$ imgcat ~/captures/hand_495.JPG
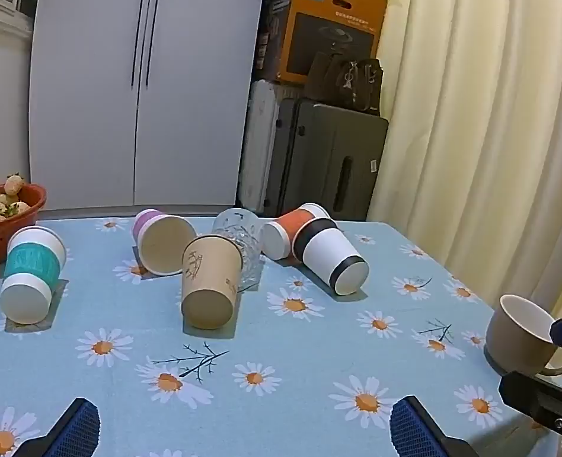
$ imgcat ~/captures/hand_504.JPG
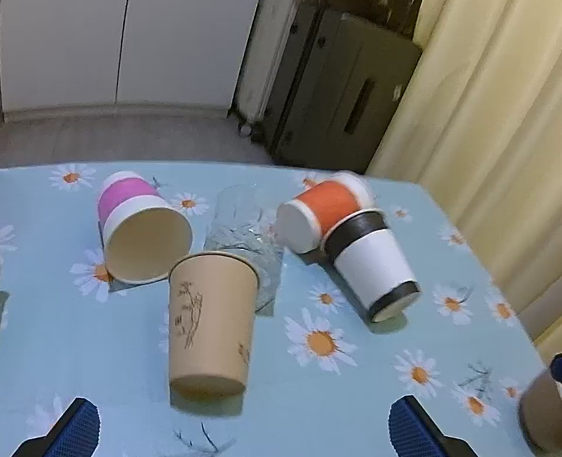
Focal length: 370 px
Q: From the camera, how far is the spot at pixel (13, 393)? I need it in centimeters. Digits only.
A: 18.5
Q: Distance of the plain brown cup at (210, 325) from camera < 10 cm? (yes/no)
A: No
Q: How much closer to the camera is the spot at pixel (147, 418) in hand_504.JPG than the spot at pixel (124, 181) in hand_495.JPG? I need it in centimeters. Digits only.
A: 140.3
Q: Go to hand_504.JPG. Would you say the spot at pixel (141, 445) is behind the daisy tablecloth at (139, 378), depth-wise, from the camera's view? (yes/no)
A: No
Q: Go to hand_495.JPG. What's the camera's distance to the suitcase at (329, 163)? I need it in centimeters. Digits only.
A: 136.7
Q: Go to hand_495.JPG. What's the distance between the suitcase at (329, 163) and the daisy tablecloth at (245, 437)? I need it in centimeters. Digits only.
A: 121.5
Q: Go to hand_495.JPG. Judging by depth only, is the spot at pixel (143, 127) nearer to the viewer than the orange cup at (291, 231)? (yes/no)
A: No
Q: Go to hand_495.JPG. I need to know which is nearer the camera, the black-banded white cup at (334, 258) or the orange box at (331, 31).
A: black-banded white cup
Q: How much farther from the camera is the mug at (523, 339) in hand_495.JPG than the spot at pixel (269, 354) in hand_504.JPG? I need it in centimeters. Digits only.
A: 5.3
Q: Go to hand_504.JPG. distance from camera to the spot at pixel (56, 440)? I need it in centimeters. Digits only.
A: 7.0
